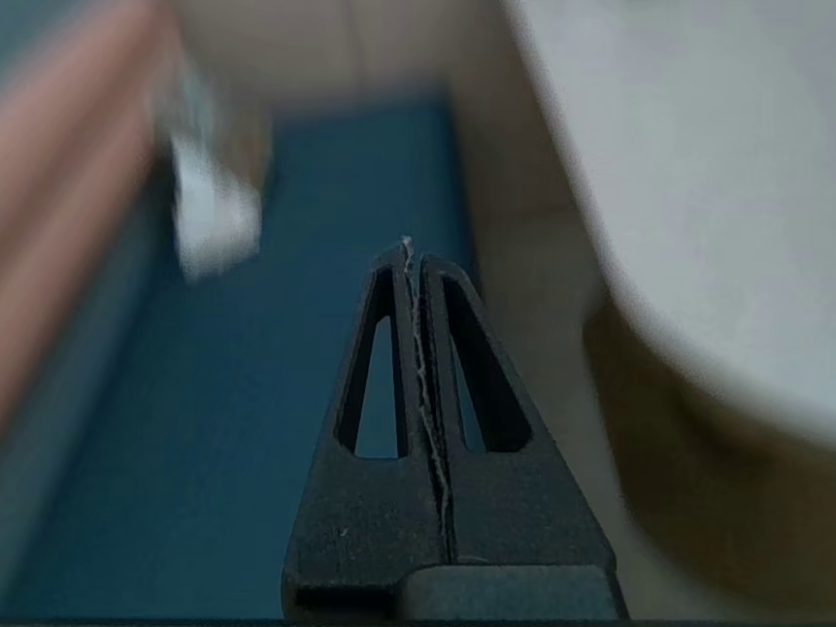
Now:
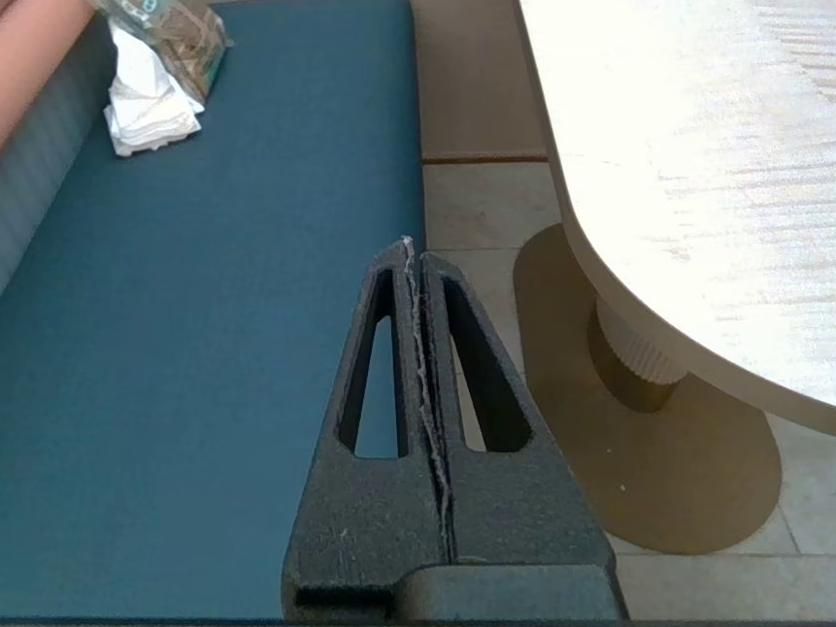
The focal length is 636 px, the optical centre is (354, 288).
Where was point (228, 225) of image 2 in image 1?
[294, 332]
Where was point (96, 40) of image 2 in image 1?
[162, 177]
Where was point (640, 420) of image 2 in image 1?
[747, 488]
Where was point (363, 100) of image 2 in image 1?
[410, 198]
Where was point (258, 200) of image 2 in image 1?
[320, 305]
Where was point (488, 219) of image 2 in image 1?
[551, 295]
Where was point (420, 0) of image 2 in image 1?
[458, 91]
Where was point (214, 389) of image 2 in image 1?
[294, 495]
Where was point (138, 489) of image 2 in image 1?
[228, 604]
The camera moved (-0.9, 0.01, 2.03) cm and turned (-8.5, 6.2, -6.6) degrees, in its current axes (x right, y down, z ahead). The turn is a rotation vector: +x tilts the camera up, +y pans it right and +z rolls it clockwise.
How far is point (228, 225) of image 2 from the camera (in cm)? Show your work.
Same point in image 1: (294, 332)
Lens distortion: small
Without the rotation = (294, 332) rotated by (8.5, -6.2, 6.6) degrees = (224, 226)
Parallax in x = 224 - 228 = -4 px, too small to triangulate
Estimated depth ≈ 88.0 cm
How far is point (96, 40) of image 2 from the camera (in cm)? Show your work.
Same point in image 1: (162, 177)
Lens distortion: small
Without the rotation = (162, 177) rotated by (8.5, -6.2, 6.6) degrees = (95, 42)
Parallax in y = 42 - 40 = 2 px, too small to triangulate
Estimated depth ≈ 107.2 cm
